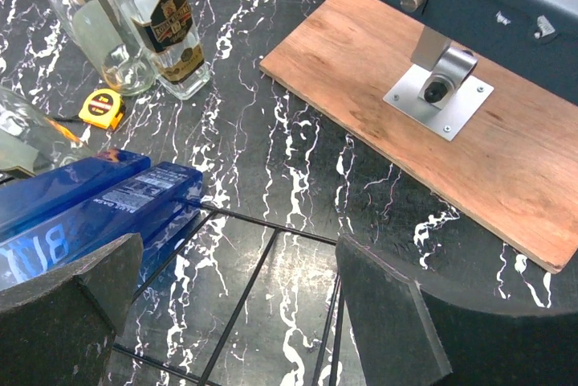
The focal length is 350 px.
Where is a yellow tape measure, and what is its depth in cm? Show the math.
Location: (101, 112)
Endpoints: (86, 99), (121, 117)
Span in the image = sqrt((121 - 86)**2 + (117 - 99)**2) = 39 px
Actual span ~ 5.8 cm
Distance from the camera = focal length * actual span / span in the image = 350 * 5.8 / 39 = 52.1 cm
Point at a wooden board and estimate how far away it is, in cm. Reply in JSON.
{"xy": [506, 172], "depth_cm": 40.7}
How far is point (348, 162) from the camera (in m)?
0.450
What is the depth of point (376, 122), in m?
0.451
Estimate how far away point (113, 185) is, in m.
0.383
